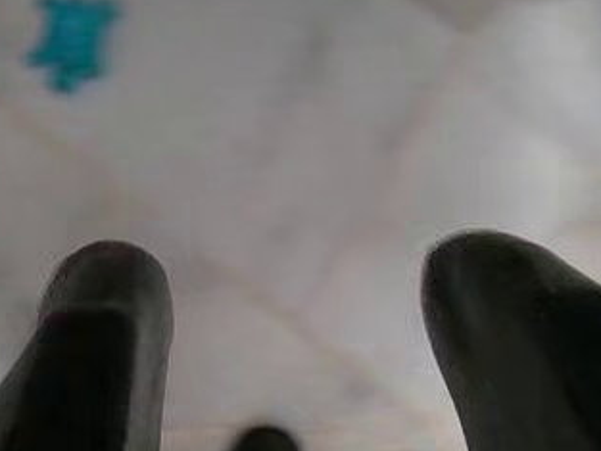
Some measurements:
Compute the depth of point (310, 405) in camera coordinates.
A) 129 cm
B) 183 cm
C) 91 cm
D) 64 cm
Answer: D)
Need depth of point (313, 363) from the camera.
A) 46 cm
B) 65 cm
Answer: B)
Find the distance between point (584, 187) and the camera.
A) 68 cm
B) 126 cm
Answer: A)
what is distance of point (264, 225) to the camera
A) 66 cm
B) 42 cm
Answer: A)
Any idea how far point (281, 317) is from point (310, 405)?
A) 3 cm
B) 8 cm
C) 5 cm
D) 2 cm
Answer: B)
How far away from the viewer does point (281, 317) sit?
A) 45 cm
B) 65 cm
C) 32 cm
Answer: B)
